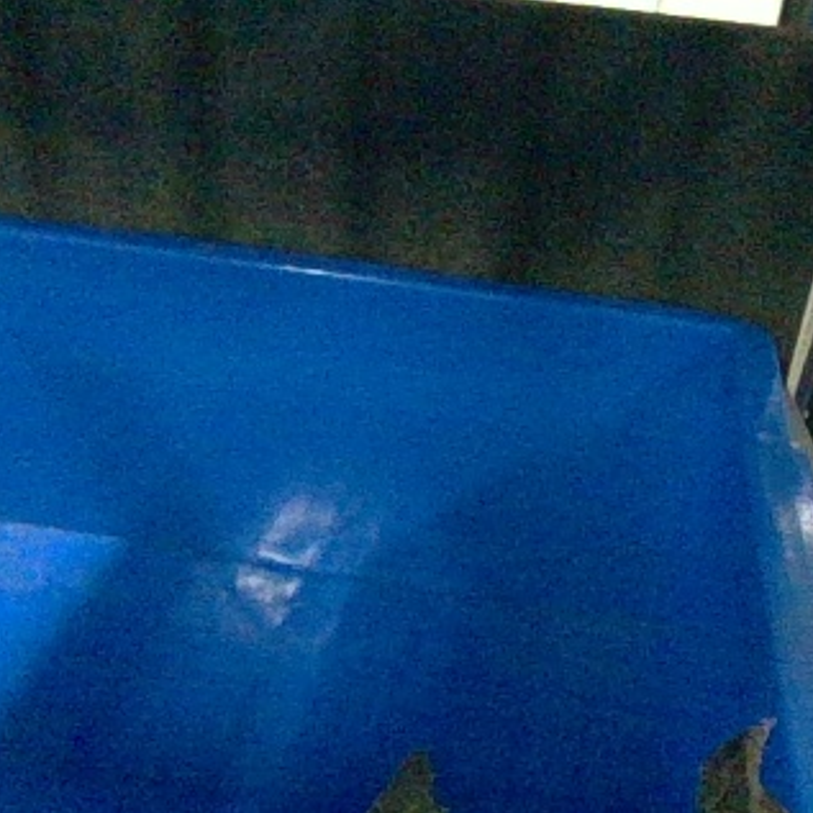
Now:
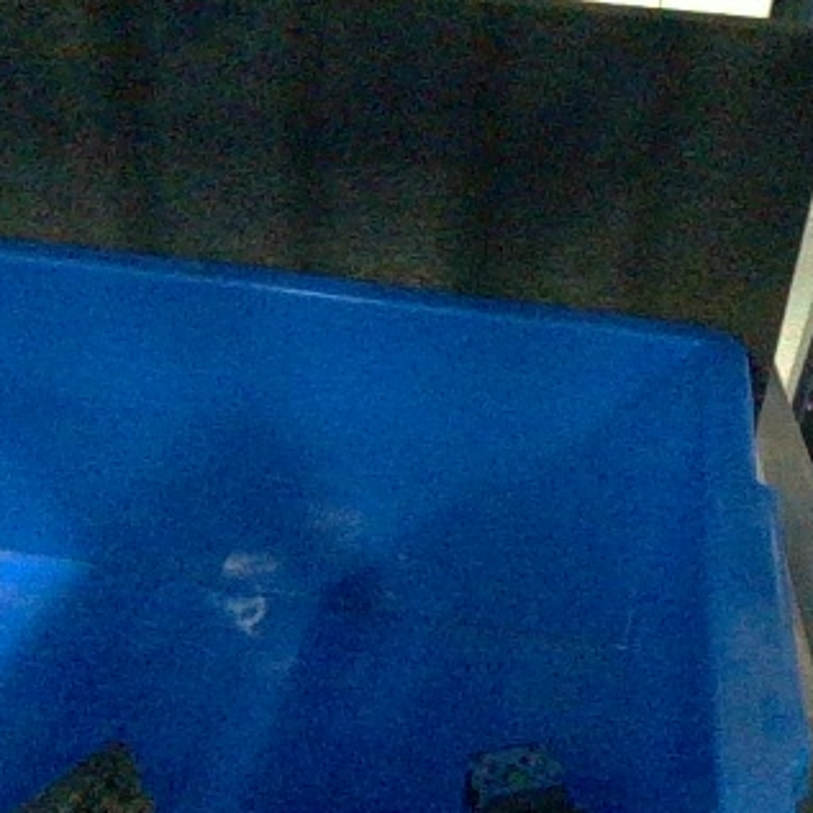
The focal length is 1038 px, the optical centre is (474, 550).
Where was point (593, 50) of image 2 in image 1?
[637, 54]
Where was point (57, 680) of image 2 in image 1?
[107, 649]
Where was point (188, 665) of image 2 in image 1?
[232, 636]
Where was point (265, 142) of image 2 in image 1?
[323, 135]
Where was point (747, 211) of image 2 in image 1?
[776, 207]
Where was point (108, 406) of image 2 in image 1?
[161, 386]
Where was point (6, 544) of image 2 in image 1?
[50, 522]
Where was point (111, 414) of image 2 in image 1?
[163, 394]
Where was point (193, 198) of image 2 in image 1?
[252, 188]
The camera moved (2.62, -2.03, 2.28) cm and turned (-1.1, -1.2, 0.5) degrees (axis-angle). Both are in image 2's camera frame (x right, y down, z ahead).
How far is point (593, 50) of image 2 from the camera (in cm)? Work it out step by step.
In image 1: (637, 54)
Lens distortion: small
With the camera's turn undone = (637, 54) rotated by (1.1, 1.2, -0.5) degrees = (657, 26)
Disparity in x = 657 - 593 = 64 px
Pixels from centre = 657 - 474 = 183 px
Depth = (focal length · move right - pixels from centre · move ahead) / disparity = (1038 · 2.62 - 183 · 2.28) / 64 = (2719.56 - 417.24) / 64 = 2302.32 / 64 = 36.0 cm
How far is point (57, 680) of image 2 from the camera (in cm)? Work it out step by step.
In image 1: (107, 649)
Lens distortion: small
With the camera's turn undone = (107, 649) rotated by (1.1, 1.2, -0.5) degrees = (133, 631)
Disparity in x = 133 - 57 = 76 px
Pixels from centre = 133 - 474 = -341 px
Depth = (focal length · move right - pixels from centre · move ahead) / disparity = (1038 · 2.62 - (-341) · 2.28) / 76 = (2719.56 - (-777.48)) / 76 = 3497.04 / 76 = 46.0 cm
